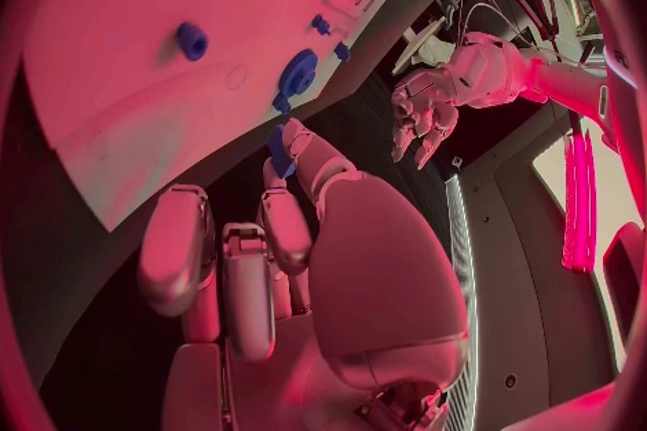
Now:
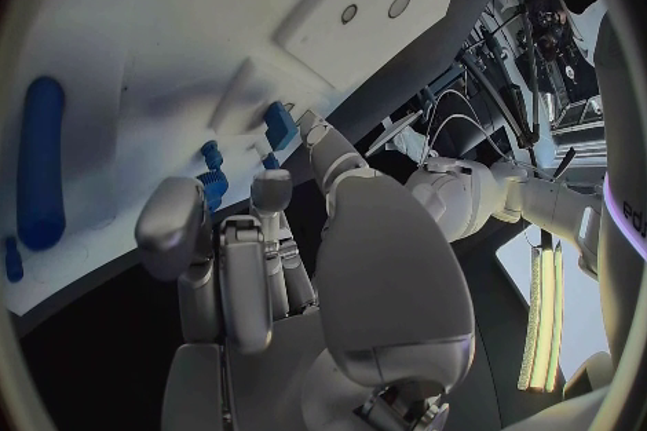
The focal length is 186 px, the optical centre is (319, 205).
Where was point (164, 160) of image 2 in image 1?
[294, 20]
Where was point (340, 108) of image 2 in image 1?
[387, 2]
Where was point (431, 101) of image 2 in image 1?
[452, 5]
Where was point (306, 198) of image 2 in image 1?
[342, 122]
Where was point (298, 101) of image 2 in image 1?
out of view
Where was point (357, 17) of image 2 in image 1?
out of view
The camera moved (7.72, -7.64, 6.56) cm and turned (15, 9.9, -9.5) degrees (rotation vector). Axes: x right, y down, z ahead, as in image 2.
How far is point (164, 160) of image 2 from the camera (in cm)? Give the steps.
Match in image 1: (294, 20)
Lens distortion: too large to triangulate
Depth ≈ 10.0 cm
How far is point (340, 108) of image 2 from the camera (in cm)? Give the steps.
Match in image 1: (387, 2)
Lens distortion: too large to triangulate
Depth ≈ 25.0 cm
